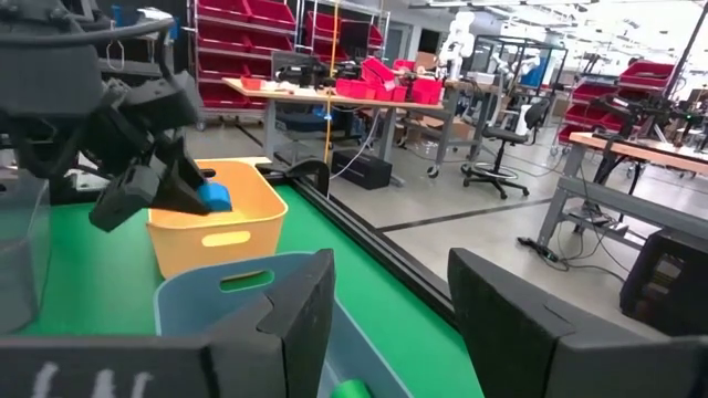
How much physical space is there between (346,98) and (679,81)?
2131mm

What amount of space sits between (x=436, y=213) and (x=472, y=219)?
0.929ft

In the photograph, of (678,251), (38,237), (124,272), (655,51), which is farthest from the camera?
(655,51)

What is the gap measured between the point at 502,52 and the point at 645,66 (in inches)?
54.07

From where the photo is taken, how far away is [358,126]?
3.580m

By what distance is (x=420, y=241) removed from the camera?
88.50 inches

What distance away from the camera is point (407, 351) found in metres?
0.329

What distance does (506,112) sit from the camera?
11.711ft

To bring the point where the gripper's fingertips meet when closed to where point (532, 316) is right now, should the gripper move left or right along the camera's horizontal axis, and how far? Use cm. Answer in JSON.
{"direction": "right", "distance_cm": 2.1}

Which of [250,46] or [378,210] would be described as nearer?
[378,210]

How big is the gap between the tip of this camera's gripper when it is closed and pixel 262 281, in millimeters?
230

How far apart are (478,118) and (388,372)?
362.1 centimetres

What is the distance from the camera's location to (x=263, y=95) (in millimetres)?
2244

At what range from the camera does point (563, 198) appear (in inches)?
88.58

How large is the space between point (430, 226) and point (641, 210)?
4.092 ft

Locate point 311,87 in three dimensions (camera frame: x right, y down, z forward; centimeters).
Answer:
(-31.3, -79.8, 252.0)

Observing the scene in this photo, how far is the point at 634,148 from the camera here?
6.270 ft

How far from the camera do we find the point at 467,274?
0.090 m

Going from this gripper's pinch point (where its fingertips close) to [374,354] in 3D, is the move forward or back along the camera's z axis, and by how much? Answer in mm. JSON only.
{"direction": "forward", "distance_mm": 141}

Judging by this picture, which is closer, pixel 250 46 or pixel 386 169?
pixel 386 169

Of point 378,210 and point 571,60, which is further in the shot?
point 571,60

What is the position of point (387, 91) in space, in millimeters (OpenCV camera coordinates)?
(234, -804, 2619)

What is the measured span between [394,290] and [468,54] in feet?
10.100

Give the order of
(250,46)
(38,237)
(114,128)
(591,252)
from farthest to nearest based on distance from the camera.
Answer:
(250,46) → (591,252) → (38,237) → (114,128)

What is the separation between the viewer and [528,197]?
10.811 ft

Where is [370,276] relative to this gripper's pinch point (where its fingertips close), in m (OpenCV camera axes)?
(0.006, 0.072, 0.318)

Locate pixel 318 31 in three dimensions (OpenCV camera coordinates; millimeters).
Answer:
(-388, -1742, 3658)
